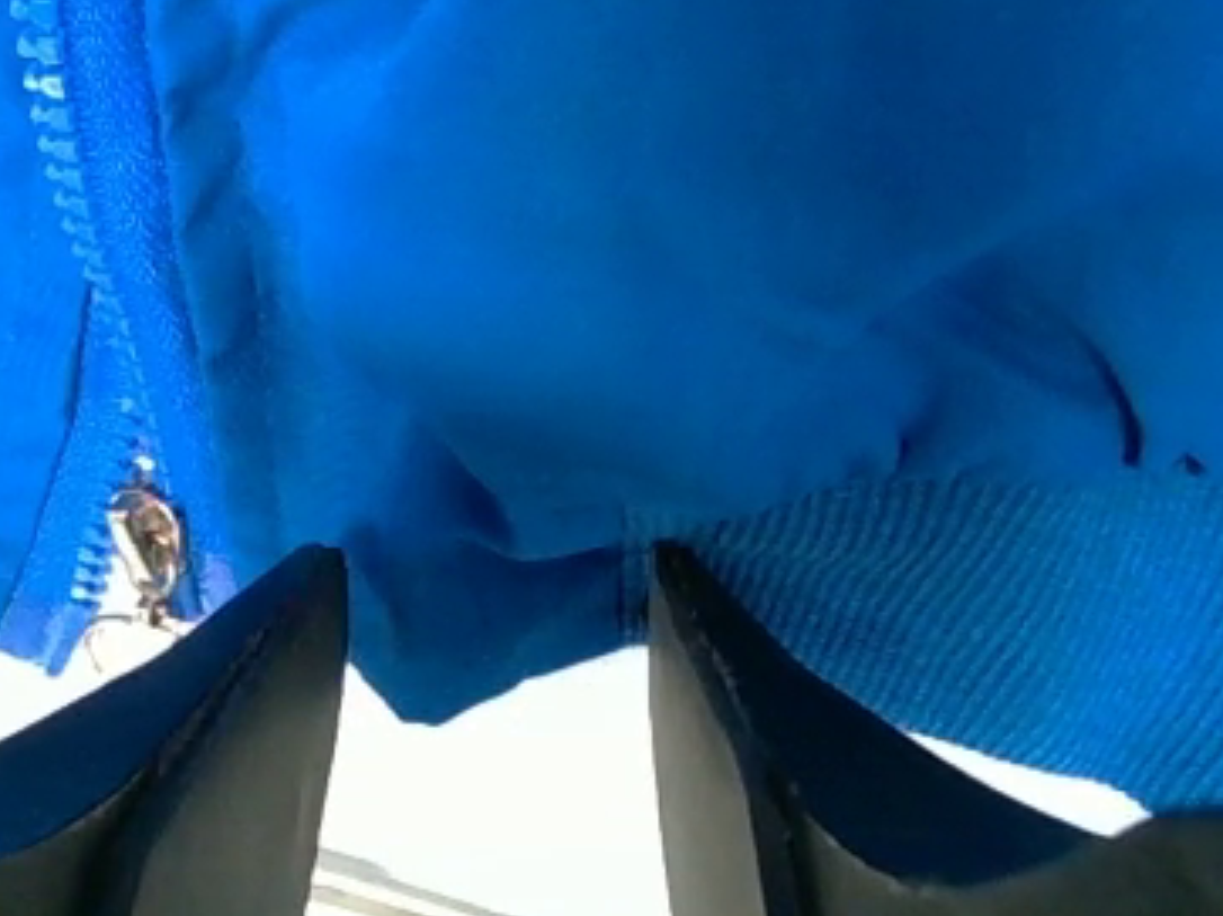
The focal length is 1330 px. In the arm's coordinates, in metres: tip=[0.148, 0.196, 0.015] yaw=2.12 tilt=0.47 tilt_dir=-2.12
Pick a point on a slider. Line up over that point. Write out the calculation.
Slider: pixel (150, 545)
Spot straight below the gripper: (495, 580)
Gap right in the image ≈ -0.044 m
Gap up in the image ≈ -0.003 m
Image right, in the arm's axes = (cos(yaw), sin(yaw)) = (cos(2.12), sin(2.12)) = (-0.522, 0.853)
Image up, in the arm's axes = (-sin(yaw), cos(yaw)) = (-0.853, -0.522)
Move = gap right · image right + gap up · image up = -0.044 · (-0.522, 0.853) + (-0.003) · (-0.853, -0.522) = (0.026, -0.036) m
Target = tip + move = (0.148, 0.196) + (0.026, -0.036) = (0.174, 0.160) m
Distance to move = √(0.026² + (-0.036)²) = 0.044 m
Already lined up (within 0.02 m)? 0.044 ≥ 0.02, so no
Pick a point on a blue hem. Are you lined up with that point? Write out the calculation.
Blue hem: pixel (488, 620)
Spot straight below the gripper: (495, 580)
Gap right in the image ≈ 0.000 m
Gap up in the image ≈ -0.002 m
Image right, in the arm's axes = (cos(yaw), sin(yaw)) = (cos(2.12), sin(2.12)) = (-0.522, 0.853)
Image up, in the arm's axes = (-sin(yaw), cos(yaw)) = (-0.853, -0.522)
Move = gap right · image right + gap up · image up = 0.000 · (-0.522, 0.853) + (-0.002) · (-0.853, -0.522) = (0.002, 0.001) m
Target = tip + move = (0.148, 0.196) + (0.002, 0.001) = (0.150, 0.197) m
Distance to move = √(0.002² + 0.001²) = 0.002 m
Lined up (within 0.02 m)? 0.002 < 0.02, so yes
